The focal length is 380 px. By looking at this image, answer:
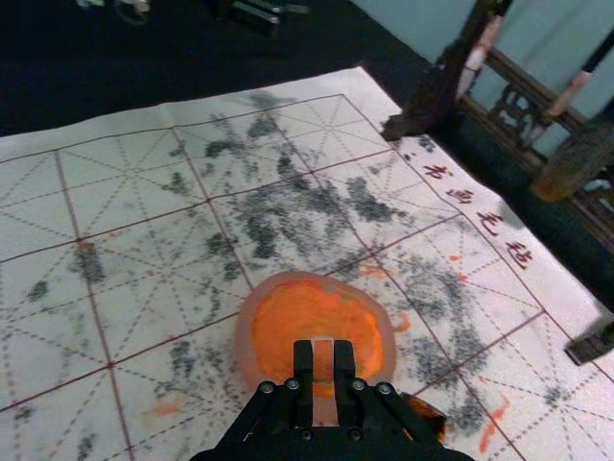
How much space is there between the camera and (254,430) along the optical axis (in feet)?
0.377

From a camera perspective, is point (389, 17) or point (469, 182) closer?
point (469, 182)

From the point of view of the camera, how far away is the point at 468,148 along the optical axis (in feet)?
1.304

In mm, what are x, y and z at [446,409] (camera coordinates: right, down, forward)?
(89, 112, 234)

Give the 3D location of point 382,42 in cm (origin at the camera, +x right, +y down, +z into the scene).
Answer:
(10.7, -25.8, 51.6)

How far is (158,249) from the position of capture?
276 mm

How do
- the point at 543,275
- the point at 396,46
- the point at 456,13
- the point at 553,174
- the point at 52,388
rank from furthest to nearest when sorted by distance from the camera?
the point at 396,46 > the point at 456,13 > the point at 543,275 > the point at 553,174 > the point at 52,388

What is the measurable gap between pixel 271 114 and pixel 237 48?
131mm

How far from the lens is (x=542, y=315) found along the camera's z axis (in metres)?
0.284

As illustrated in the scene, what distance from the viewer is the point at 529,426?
0.233 metres

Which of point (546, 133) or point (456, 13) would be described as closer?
point (546, 133)

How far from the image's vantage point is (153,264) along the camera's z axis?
268mm

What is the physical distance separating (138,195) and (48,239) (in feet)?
0.229

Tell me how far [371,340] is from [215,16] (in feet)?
0.881

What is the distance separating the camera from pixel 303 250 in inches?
11.55

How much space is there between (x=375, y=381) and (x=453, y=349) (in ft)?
0.226

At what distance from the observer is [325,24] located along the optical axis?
0.529m

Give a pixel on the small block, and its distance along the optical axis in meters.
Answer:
(323, 360), 0.152 meters
